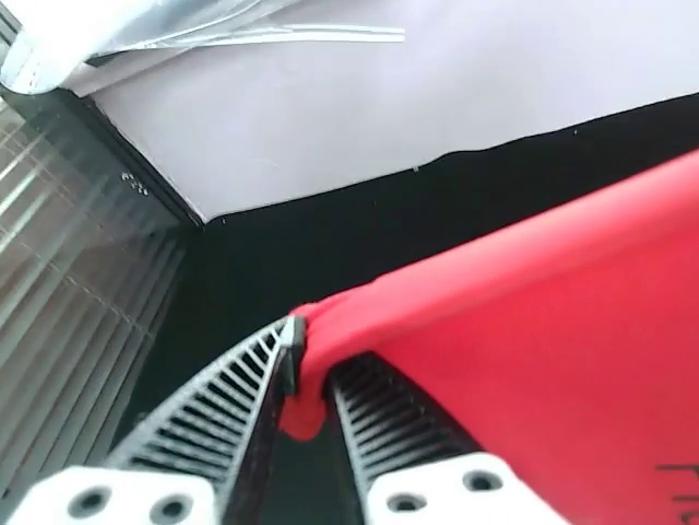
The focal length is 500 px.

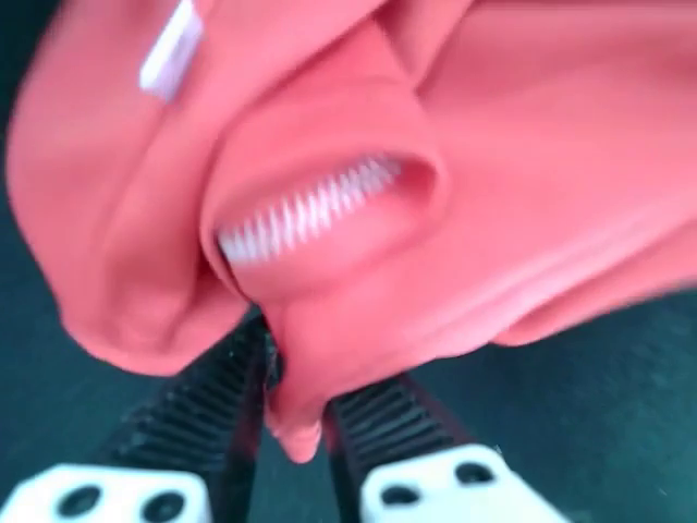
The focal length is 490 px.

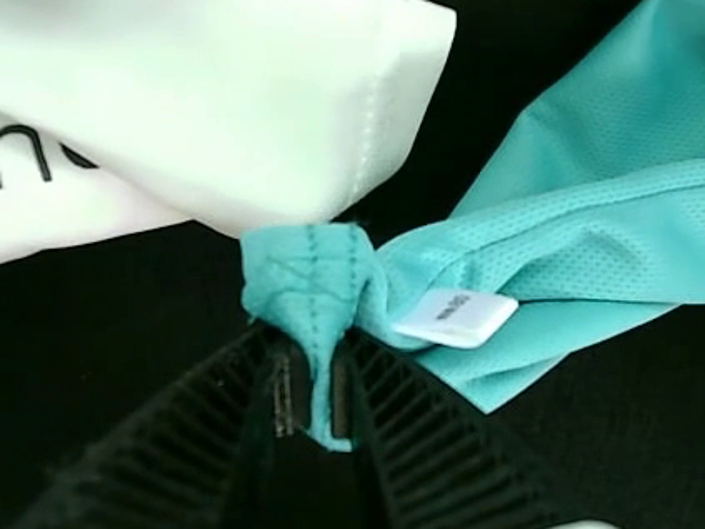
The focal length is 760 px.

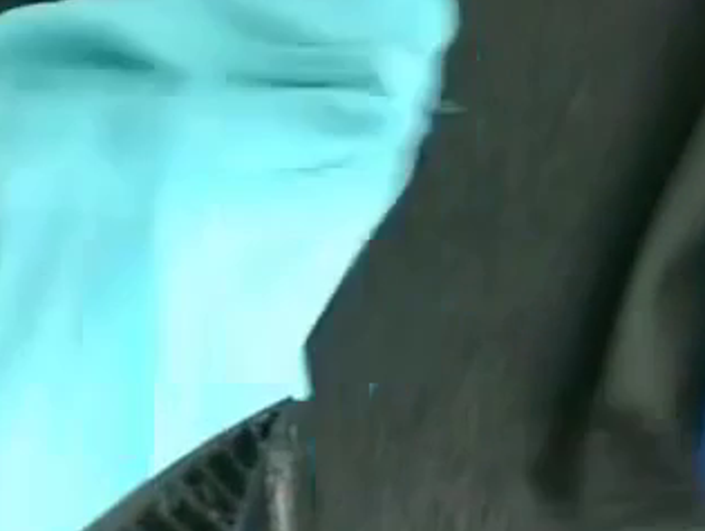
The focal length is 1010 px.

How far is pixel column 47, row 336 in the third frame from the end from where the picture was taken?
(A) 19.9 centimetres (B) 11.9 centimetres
A
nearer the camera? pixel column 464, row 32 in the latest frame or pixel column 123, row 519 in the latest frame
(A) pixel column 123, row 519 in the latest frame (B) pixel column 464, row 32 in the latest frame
A
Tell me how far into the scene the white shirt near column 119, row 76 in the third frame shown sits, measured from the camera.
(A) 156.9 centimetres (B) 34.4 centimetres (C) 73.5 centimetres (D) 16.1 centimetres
D
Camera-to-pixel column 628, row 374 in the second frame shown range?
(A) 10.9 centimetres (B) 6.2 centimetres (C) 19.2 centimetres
C
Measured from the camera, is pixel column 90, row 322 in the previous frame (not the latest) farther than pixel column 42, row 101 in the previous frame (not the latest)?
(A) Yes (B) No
A
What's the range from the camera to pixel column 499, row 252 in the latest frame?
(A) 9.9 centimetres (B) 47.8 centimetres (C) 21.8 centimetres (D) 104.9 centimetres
C
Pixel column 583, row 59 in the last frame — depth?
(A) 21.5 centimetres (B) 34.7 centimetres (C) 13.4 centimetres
A
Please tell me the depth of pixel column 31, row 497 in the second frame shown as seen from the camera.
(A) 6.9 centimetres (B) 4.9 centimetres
A
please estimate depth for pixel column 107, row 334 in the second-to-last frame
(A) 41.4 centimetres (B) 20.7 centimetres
B
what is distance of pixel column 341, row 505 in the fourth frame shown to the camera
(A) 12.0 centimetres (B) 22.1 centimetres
B
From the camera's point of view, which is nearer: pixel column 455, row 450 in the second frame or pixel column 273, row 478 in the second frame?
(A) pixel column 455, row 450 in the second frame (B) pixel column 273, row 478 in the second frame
A
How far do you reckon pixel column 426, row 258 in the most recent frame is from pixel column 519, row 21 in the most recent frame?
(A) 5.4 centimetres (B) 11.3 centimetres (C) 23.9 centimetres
A
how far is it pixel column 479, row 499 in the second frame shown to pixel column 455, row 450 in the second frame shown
1.0 centimetres
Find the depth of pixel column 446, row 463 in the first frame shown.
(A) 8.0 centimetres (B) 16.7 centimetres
A
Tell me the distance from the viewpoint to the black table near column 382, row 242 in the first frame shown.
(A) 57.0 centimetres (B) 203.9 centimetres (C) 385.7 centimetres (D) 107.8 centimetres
A
